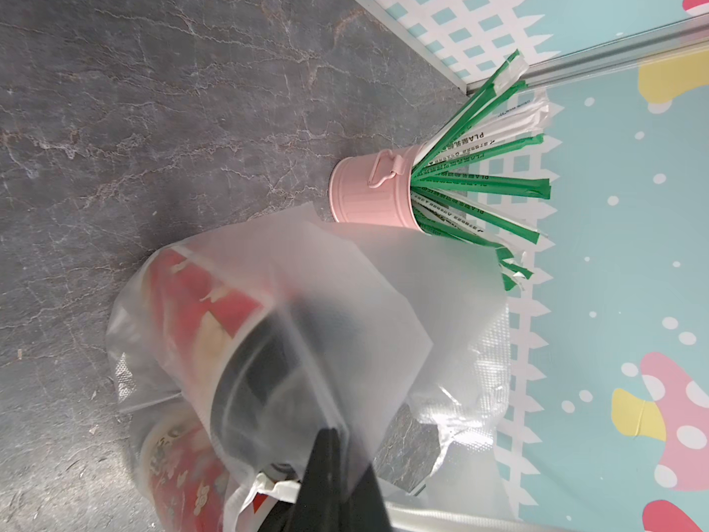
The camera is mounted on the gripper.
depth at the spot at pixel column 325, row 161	0.398 meters
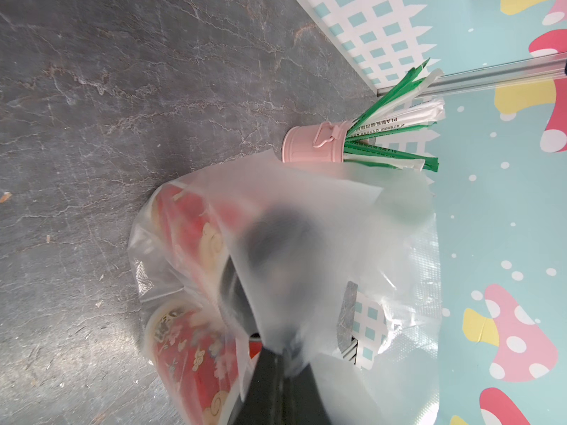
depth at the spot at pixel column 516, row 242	0.543 meters
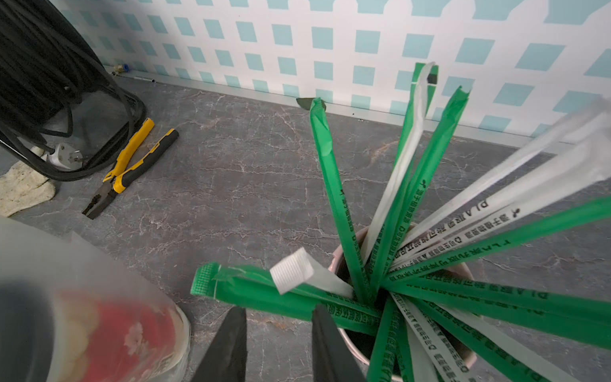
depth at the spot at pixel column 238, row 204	0.361 meters
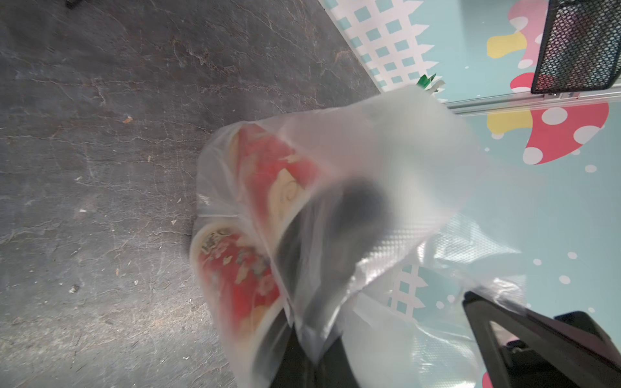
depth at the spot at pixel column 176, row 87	0.251 meters
